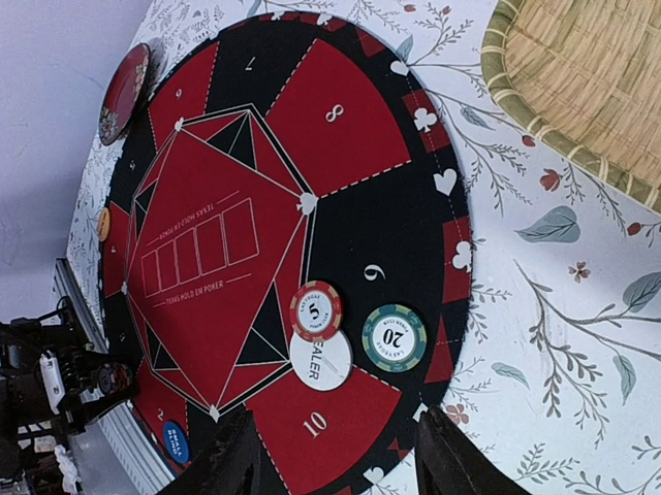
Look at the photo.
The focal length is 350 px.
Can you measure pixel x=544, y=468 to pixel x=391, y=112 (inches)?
about 9.0 inches
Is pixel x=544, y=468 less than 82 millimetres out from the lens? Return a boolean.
false
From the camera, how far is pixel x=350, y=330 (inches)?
about 8.3 inches
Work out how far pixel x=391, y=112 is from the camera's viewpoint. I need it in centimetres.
about 20.6 centimetres
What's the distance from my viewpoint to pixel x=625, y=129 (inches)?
about 4.8 inches
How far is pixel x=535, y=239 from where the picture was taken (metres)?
about 0.160 metres
